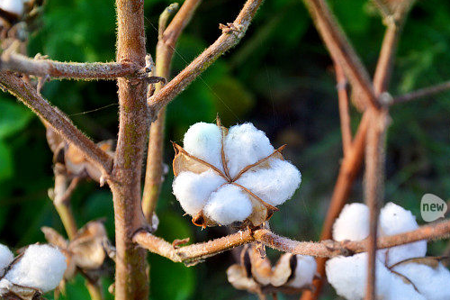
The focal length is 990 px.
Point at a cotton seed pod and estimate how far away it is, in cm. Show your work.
Pixel: (230, 176)
Edge pixels: (173, 165), (297, 187)
Apparent size = sqrt((297 - 173)^2 + (187 - 165)^2) = 126 px
Real size ≈ 5.9 cm
Distance = focal length * real size / apparent size = 990 * 5.9 / 126 = 46.4 cm
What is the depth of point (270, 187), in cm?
45.7
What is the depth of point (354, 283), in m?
0.517
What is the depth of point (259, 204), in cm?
45.6
